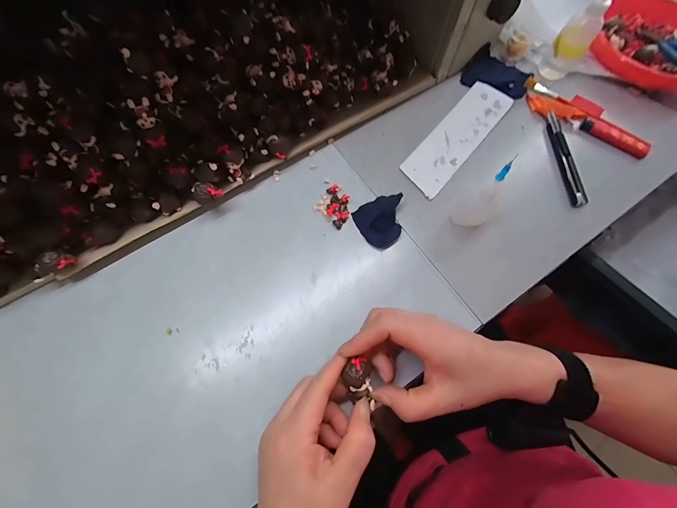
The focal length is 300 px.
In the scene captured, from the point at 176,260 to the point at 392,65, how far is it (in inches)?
13.87

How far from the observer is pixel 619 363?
26.4 cm

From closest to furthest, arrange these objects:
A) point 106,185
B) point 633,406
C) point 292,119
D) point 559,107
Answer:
1. point 633,406
2. point 106,185
3. point 292,119
4. point 559,107

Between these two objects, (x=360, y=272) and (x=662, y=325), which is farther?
(x=662, y=325)

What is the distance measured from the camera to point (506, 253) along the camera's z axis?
1.083 feet

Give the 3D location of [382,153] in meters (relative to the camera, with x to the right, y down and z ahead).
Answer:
(0.055, -0.123, 0.368)

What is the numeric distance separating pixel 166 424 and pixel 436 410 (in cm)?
22.5

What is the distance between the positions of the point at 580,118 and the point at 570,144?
4.6 centimetres

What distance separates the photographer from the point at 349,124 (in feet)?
1.225

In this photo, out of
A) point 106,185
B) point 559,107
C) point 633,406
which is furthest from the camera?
point 559,107

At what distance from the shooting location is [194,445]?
0.251m

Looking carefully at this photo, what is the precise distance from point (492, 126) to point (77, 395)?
1.709ft

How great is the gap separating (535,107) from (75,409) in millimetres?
601

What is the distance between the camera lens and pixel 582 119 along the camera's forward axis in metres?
0.383

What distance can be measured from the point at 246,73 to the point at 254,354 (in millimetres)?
288

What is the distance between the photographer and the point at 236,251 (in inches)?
12.54

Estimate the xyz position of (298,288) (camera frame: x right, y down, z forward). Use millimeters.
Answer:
(-41, 36, 306)

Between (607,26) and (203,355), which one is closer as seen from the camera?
(203,355)

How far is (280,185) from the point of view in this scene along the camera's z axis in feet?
1.141

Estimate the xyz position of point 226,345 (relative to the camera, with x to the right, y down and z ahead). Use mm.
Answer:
(-106, 87, 283)

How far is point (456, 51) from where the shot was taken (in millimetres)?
374

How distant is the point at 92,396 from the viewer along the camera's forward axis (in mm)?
257
